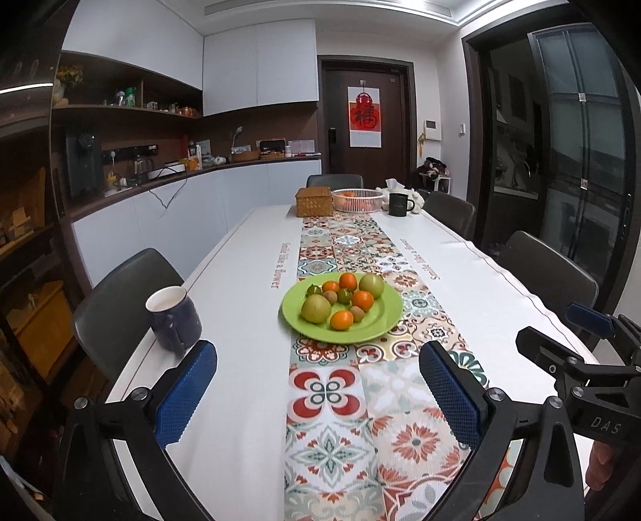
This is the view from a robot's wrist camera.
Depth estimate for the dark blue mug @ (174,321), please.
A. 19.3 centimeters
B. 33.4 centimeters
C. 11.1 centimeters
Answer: B
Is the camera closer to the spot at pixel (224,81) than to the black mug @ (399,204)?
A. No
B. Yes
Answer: A
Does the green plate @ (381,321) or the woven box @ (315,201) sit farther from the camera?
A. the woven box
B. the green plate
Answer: A
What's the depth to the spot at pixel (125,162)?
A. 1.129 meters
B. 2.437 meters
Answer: A
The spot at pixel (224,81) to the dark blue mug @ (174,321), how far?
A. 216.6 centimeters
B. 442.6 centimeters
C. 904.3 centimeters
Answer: A
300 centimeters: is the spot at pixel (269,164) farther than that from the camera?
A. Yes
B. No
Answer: B
